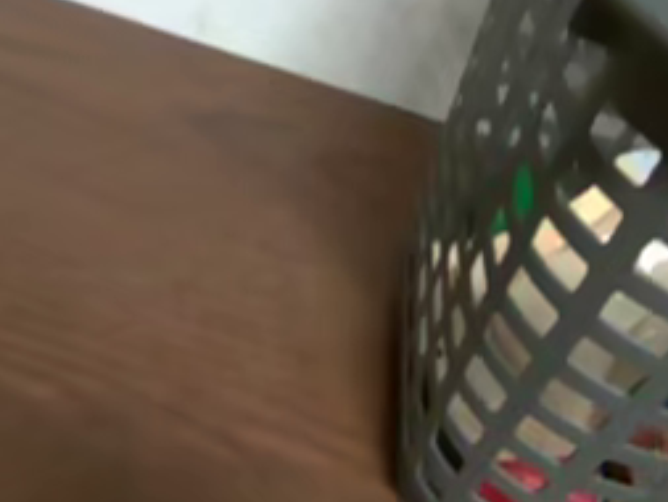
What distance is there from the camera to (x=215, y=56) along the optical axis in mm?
647

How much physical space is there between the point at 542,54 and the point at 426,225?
0.163m

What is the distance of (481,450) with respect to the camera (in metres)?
0.331

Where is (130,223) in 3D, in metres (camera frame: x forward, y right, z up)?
(0.491, -0.117, 0.016)

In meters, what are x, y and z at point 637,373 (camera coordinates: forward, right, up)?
(0.280, 0.097, -0.039)

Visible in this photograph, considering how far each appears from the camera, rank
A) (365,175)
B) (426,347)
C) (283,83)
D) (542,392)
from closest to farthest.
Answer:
(542,392) < (426,347) < (365,175) < (283,83)

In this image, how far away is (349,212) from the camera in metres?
0.563

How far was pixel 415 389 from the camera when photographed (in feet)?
1.265

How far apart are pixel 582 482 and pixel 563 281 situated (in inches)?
3.32

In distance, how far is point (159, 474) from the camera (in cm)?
38.4

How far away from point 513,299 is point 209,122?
33.8 centimetres

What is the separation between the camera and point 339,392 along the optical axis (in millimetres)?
452

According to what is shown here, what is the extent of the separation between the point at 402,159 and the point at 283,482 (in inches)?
11.57

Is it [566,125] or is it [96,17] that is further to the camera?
[96,17]

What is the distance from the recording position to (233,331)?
456 mm

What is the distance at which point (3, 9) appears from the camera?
603mm

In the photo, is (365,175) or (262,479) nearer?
(262,479)

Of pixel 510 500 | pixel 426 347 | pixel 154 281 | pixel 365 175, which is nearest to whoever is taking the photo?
pixel 510 500

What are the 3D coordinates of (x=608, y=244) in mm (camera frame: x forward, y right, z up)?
(250, 79, 2)

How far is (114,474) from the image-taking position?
1.236 ft

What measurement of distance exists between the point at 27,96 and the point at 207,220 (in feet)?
0.483

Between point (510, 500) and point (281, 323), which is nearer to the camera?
point (510, 500)

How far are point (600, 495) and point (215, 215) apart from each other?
11.03 inches
